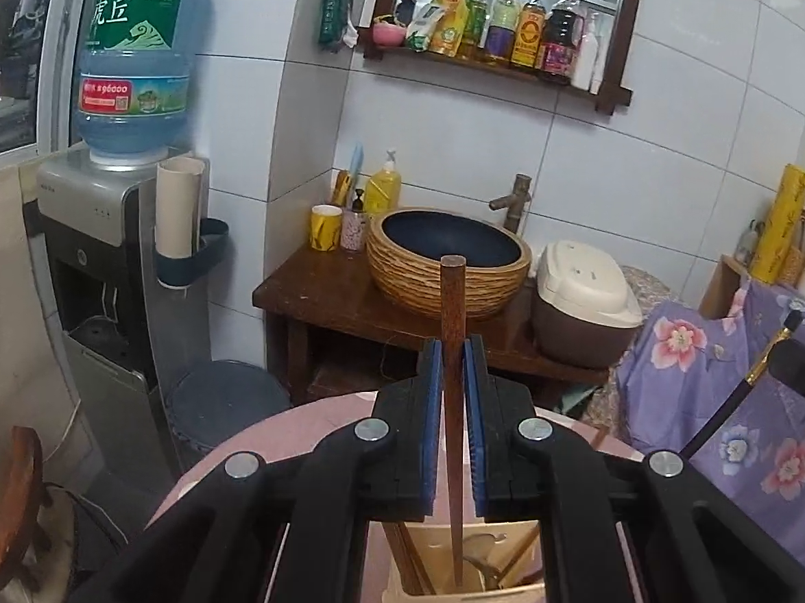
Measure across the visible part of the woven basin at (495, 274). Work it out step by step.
Actual span: about 34.5 cm
Opposite edges: (367, 245), (521, 286)
Apparent span = sqrt((521 - 367)^2 + (286 - 245)^2) = 159 px
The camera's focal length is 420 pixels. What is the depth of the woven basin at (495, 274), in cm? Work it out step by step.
Depth = focal length * actual span / apparent span = 420 * 34.5 / 159 = 91.1 cm
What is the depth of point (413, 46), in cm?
100.2
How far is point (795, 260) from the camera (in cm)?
95.2
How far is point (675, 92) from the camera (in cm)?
107.1
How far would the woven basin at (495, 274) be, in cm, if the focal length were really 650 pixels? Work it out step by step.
Depth = focal length * actual span / apparent span = 650 * 34.5 / 159 = 141.0 cm
